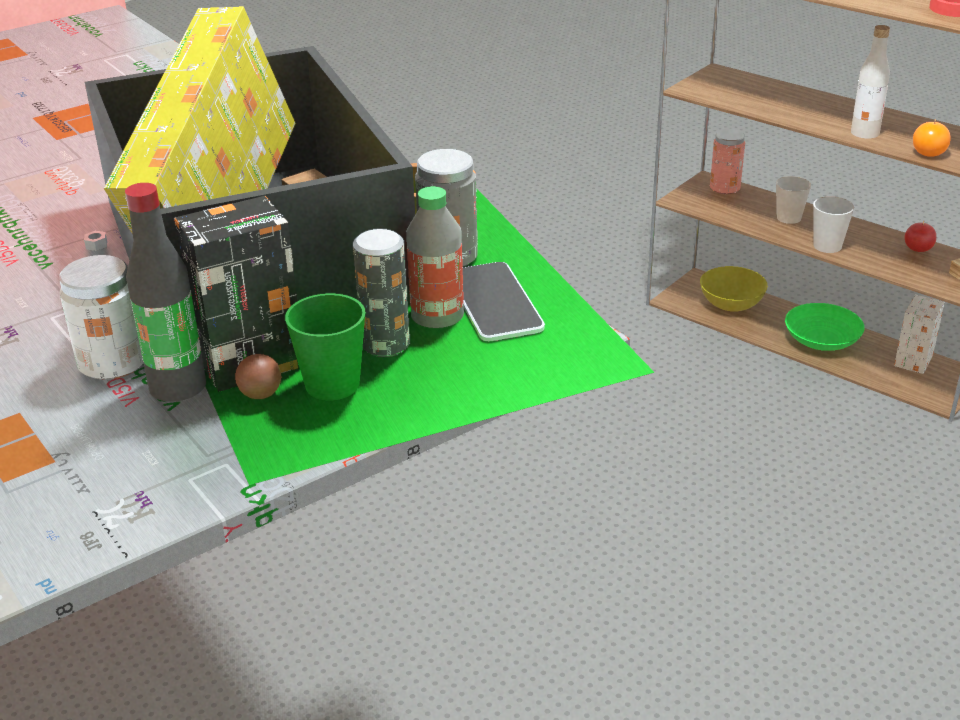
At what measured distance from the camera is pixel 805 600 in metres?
2.385

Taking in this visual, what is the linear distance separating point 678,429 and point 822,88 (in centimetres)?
203.9

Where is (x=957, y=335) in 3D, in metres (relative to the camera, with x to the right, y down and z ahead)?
(1.164, -0.060, 3.109)

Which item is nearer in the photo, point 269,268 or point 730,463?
point 269,268

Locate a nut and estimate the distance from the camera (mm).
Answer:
[95, 240], 1595 mm

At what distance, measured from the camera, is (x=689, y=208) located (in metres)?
3.059

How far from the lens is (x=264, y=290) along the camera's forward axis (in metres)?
1.307

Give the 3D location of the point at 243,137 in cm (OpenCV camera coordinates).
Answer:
(-28.0, -26.4, 151.0)

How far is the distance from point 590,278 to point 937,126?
103.8cm

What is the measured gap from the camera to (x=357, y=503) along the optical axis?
8.651ft

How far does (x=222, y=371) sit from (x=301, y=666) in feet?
3.558

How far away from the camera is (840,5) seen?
2554 millimetres

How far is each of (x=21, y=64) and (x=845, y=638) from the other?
1750mm

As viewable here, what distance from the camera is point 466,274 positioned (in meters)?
1.519

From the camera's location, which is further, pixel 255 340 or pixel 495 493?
pixel 495 493

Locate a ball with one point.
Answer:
(258, 376)

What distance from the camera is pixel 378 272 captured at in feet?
4.352

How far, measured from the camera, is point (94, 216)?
167.7cm
